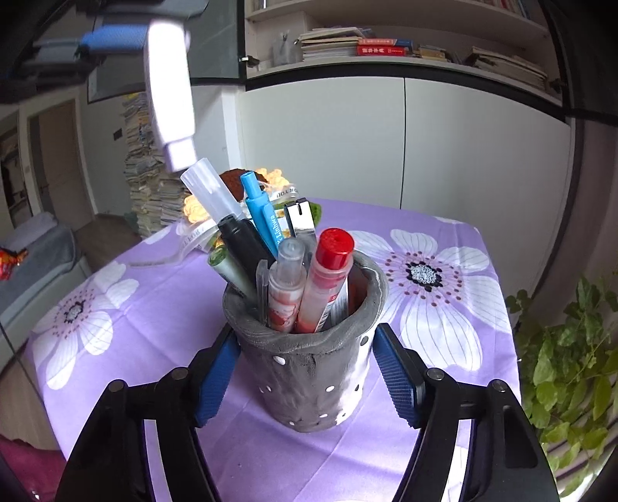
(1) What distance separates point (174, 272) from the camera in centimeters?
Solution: Maybe 28.8 centimetres.
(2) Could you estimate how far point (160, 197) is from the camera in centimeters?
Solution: I'd say 112.8 centimetres.
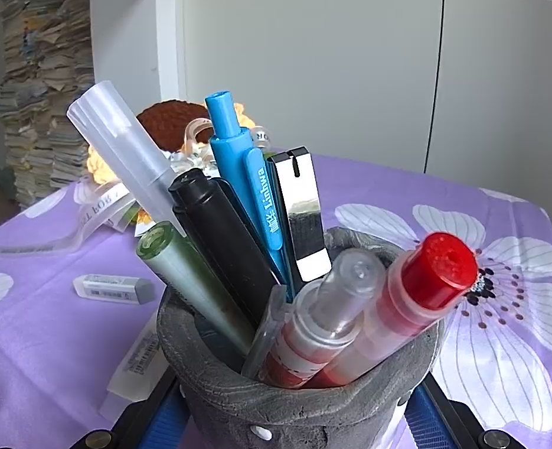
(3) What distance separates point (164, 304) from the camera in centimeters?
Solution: Maybe 8.3 centimetres.
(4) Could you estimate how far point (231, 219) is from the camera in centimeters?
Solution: I'd say 7.5 centimetres.
